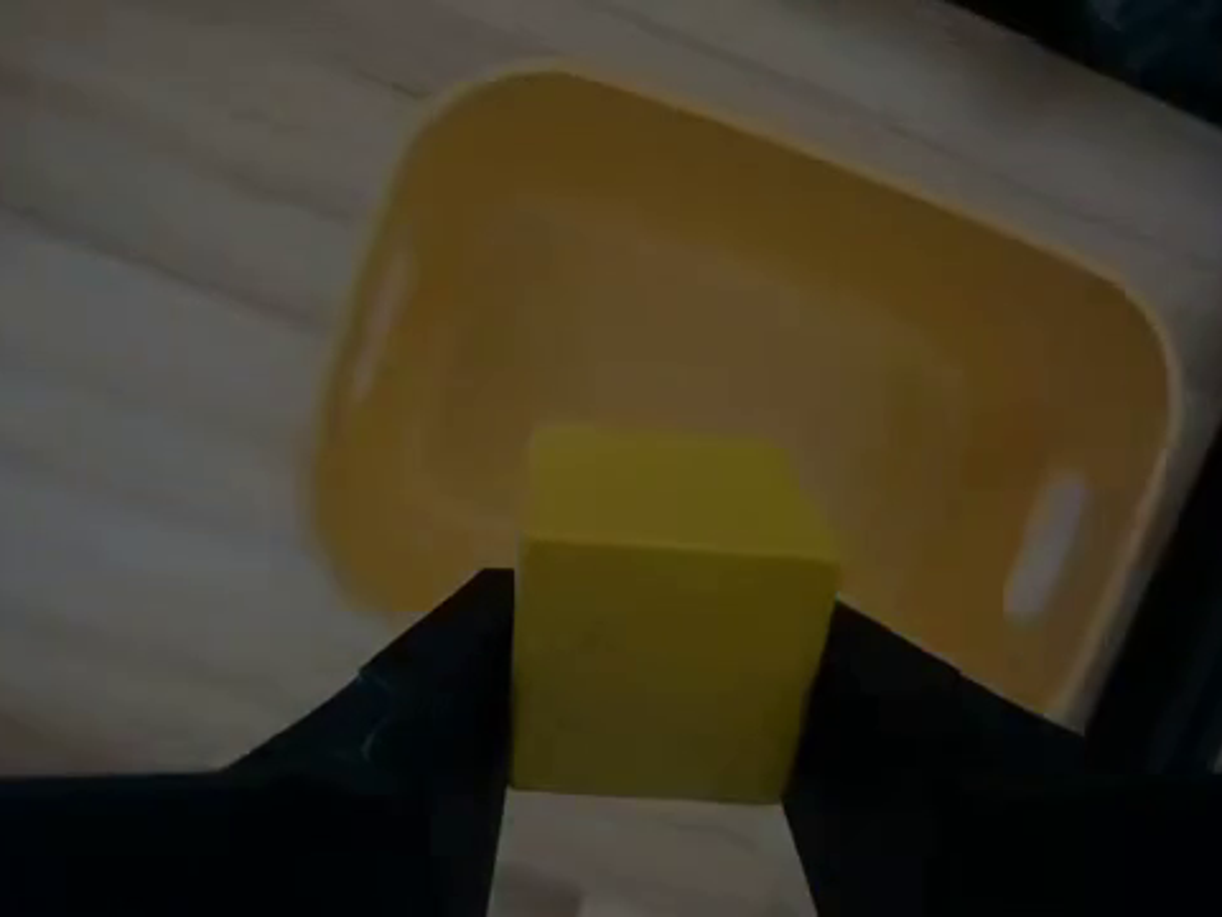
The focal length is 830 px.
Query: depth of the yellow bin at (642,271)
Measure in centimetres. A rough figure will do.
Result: 20 cm or so.
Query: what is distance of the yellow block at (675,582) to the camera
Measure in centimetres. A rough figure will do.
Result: I'd estimate 8 cm.
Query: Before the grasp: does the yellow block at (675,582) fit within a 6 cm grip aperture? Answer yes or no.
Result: Yes.
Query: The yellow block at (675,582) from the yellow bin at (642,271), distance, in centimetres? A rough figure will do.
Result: approx 14 cm
